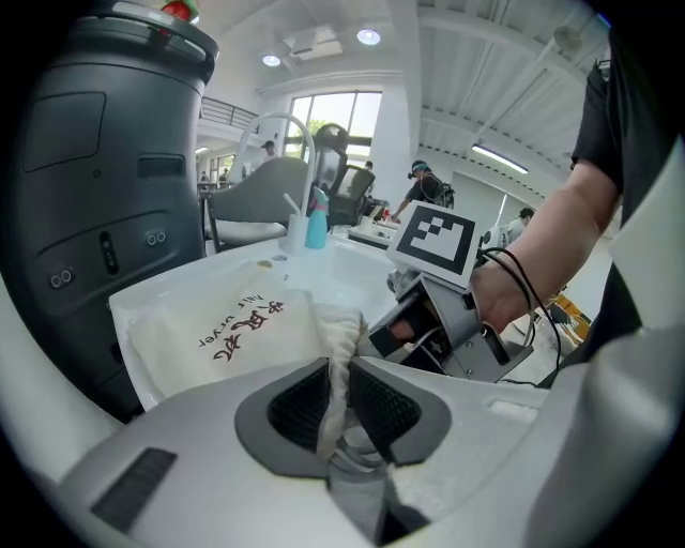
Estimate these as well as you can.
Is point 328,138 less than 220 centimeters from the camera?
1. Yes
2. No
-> 1
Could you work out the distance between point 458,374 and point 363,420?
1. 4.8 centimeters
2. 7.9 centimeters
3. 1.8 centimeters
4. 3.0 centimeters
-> 2
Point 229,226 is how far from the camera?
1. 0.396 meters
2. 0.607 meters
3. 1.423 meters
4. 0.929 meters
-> 2
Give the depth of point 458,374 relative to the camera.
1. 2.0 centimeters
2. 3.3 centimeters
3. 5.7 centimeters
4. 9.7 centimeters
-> 4
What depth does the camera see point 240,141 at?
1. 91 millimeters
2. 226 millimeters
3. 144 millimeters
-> 2
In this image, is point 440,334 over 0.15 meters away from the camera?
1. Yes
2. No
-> 2
